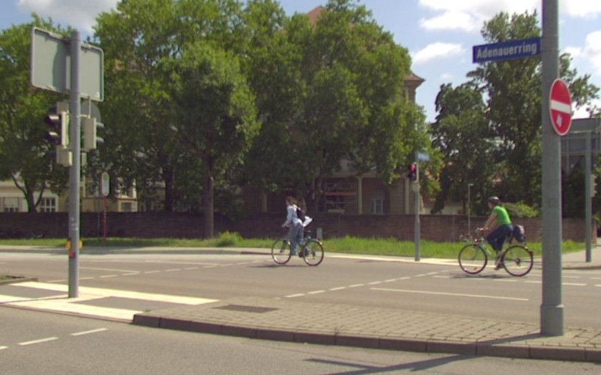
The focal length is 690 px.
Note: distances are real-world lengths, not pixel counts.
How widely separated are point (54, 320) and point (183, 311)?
189cm

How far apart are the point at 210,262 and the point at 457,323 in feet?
47.8

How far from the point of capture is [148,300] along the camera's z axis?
37.8 ft

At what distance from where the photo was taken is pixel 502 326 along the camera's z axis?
8084mm

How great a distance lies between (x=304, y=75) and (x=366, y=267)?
131ft

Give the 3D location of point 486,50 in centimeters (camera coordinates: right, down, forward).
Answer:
(210, -150, 798)

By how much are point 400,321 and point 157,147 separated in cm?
4526

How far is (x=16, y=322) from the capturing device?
368 inches

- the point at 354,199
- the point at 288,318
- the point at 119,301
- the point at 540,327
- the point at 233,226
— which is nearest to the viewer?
the point at 540,327

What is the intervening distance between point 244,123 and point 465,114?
151 ft

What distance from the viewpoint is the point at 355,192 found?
2644 inches

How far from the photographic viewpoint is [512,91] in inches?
2657

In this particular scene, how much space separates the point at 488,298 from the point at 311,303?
3049 mm

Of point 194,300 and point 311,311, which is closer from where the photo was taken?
point 311,311

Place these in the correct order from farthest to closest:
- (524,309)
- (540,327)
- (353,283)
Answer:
(353,283), (524,309), (540,327)

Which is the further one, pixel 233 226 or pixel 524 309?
pixel 233 226

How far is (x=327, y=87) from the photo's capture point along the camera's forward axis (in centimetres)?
4948

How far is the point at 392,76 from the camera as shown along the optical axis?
5094 centimetres

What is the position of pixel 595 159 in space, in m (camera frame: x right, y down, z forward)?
(10.63, -0.95, 25.65)

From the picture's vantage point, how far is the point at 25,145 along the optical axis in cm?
4872

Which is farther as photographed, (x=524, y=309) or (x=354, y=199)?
(x=354, y=199)

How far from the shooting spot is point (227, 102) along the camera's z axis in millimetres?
33421

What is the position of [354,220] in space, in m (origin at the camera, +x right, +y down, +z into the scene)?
(4.17, 2.50, 53.88)
